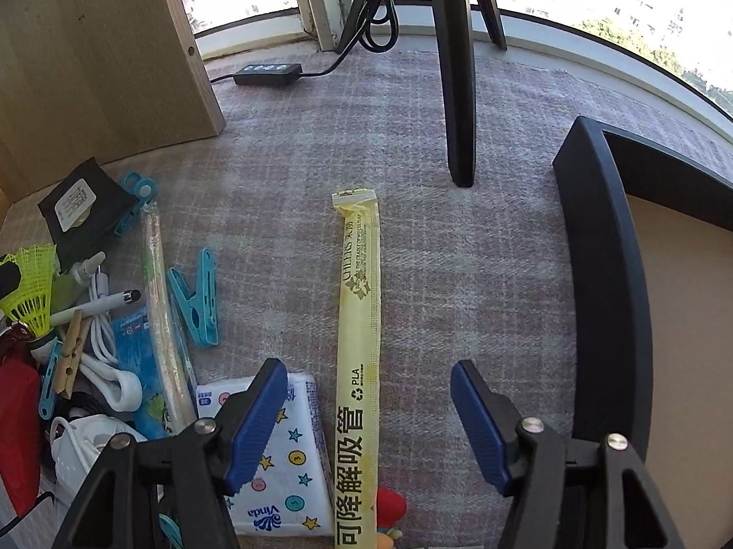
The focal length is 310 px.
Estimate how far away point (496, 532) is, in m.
0.109
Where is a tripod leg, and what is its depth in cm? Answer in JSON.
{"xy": [456, 70], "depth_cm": 12.6}
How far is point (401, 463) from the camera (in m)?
0.127
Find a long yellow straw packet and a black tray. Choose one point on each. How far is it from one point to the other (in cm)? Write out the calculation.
Long yellow straw packet: at (360, 350), depth: about 13.0 cm
Black tray: at (601, 269), depth: about 11.7 cm
Offset in the image plane: about 11.8 cm
Depth offset = 13.0 - 11.7 = 1.3 cm
Total distance = sqrt(offset in the image plane^2 + depth offset^2) = sqrt(11.8^2 + 1.3^2) = 11.9 cm
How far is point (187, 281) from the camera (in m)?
0.166
